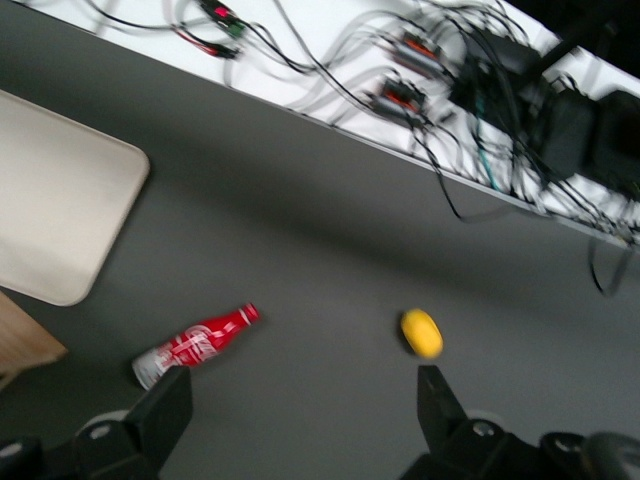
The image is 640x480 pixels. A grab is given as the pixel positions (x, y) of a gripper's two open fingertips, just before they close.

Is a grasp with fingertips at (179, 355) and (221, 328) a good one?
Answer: No

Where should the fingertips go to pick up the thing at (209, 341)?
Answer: [[189, 320], [211, 362]]

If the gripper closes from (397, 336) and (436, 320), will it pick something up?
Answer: Yes

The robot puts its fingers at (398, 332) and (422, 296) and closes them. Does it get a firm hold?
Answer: No

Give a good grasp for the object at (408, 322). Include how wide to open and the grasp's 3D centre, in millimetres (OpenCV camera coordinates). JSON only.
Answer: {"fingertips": [[408, 352], [432, 315]], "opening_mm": 75, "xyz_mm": [164, 159, 655]}

